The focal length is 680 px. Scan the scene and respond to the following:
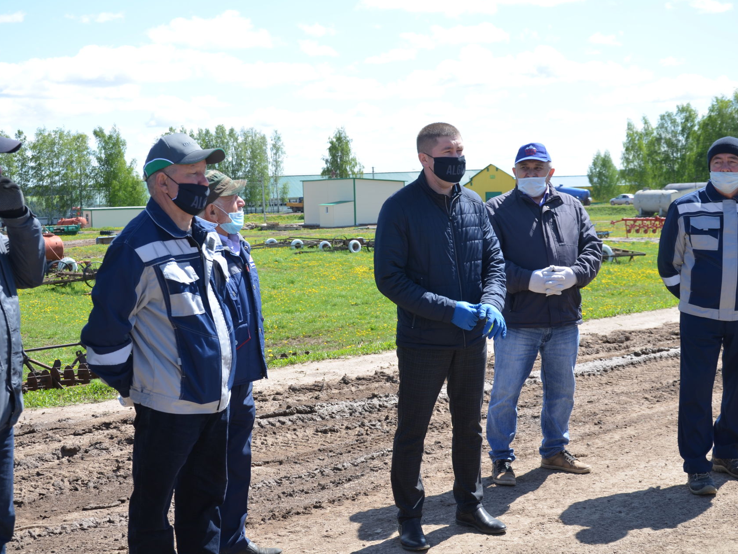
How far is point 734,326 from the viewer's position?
4974 millimetres

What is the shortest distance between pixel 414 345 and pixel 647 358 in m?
5.73

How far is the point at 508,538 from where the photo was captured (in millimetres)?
4214

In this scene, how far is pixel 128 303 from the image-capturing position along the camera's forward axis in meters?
3.14

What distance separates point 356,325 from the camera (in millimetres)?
12693

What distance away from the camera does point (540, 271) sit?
4990mm

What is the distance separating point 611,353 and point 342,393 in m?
3.95

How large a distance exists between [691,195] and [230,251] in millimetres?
3465

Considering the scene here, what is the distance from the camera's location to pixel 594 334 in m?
10.2

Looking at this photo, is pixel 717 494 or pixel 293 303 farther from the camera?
pixel 293 303

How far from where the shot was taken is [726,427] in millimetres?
5186

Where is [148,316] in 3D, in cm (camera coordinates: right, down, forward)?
(-105, 19, 322)

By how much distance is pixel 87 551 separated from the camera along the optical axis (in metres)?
4.16

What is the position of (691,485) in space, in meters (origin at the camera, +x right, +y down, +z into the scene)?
(2.26, 1.46, 4.84)

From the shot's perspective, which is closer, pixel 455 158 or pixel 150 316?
pixel 150 316

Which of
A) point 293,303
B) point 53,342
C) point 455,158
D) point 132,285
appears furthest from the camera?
point 293,303

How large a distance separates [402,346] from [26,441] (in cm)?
360

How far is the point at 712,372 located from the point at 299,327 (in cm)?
850

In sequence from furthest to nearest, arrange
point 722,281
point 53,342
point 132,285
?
point 53,342 > point 722,281 > point 132,285

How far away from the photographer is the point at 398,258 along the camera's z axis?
410cm

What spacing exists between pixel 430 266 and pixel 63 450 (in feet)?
11.6

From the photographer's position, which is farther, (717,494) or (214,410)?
(717,494)

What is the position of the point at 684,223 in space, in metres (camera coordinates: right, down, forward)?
(2.30, -0.39, 5.03)
